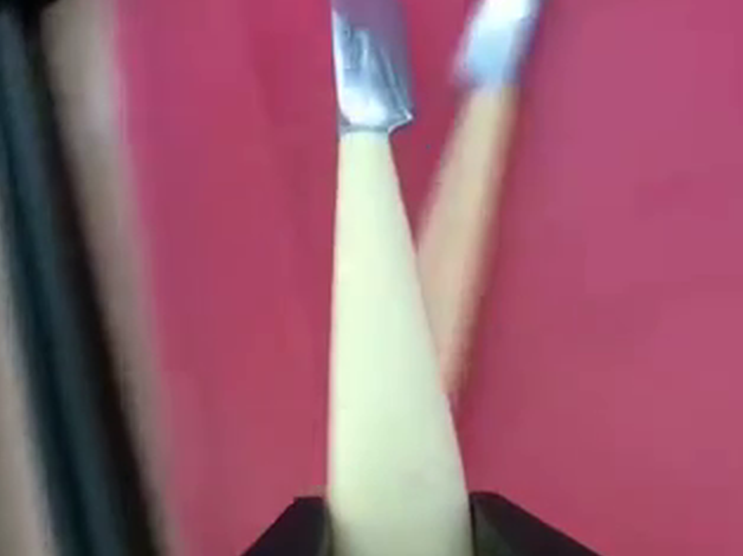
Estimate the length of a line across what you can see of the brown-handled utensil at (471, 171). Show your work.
Actual span ~ 1.6 cm
Opposite edges: (440, 165), (502, 177)
Span in pixels = sqrt((502 - 440)**2 + (177 - 165)**2) = 63 px
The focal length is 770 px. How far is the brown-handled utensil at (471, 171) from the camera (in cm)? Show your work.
Depth = focal length * actual span / span in pixels = 770 * 1.6 / 63 = 19.6 cm
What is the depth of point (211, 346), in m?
0.204
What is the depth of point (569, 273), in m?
0.178
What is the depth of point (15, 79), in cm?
25.0
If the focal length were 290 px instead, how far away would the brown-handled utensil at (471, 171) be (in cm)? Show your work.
Depth = focal length * actual span / span in pixels = 290 * 1.6 / 63 = 7.4 cm
